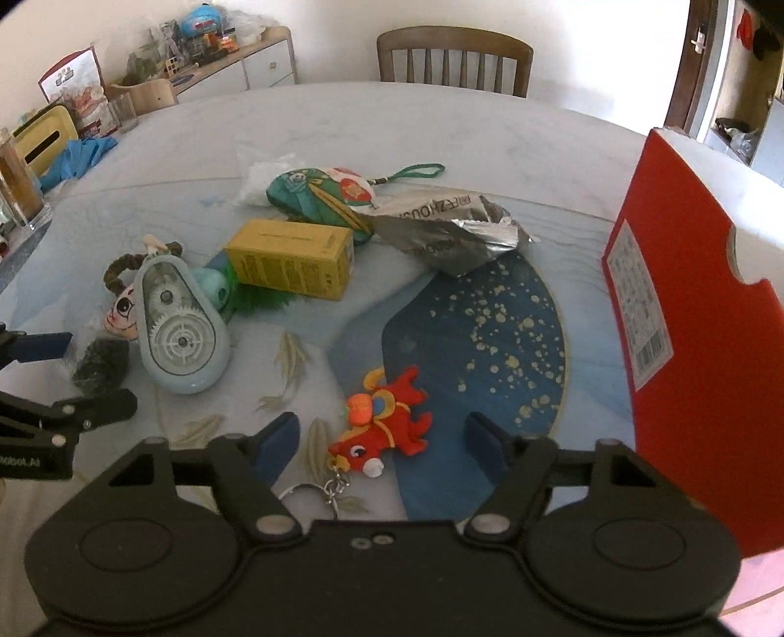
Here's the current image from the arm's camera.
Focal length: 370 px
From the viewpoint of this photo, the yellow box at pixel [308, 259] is 0.190 m away.
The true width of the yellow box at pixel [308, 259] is 0.041 m.
